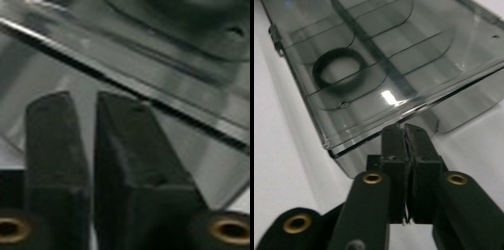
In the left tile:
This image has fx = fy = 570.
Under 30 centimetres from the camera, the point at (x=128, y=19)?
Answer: yes
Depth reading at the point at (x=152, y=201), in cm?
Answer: around 7.5 centimetres
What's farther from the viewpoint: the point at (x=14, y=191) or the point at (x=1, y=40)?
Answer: the point at (x=1, y=40)
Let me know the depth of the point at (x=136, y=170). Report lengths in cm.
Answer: around 7.8 centimetres
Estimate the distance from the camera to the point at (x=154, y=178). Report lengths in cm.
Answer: around 7.7 centimetres
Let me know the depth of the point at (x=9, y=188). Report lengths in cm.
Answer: around 8.6 centimetres
